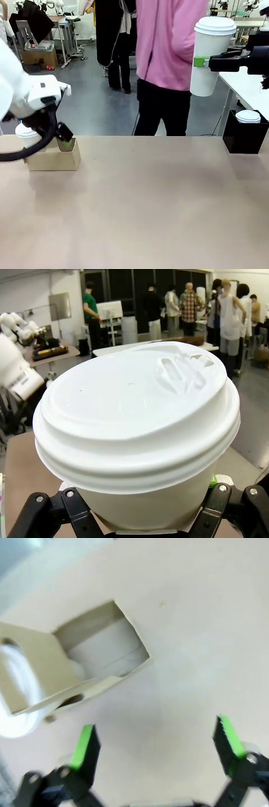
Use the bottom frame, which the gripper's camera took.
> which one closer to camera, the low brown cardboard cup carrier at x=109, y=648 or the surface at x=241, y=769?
The surface at x=241, y=769
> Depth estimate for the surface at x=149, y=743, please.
32.7 cm
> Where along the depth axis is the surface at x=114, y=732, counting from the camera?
33.6 cm
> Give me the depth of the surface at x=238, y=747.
8.9 cm
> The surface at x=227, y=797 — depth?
6.1 cm
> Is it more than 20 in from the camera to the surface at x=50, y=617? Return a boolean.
False
